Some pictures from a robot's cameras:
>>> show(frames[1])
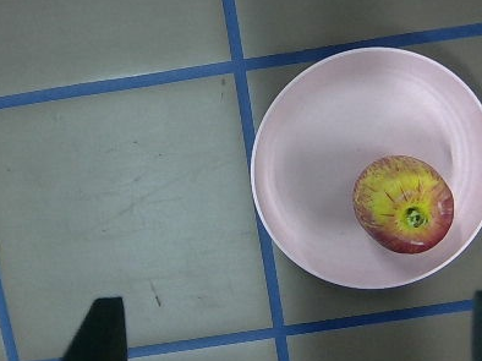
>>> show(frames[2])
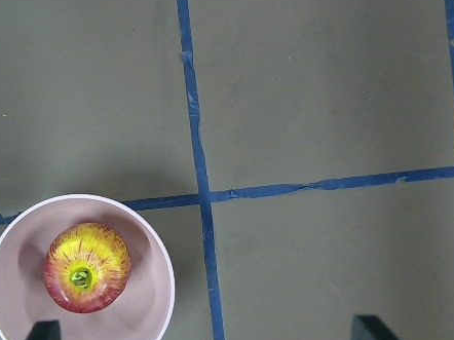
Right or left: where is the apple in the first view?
right
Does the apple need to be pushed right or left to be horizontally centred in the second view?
right
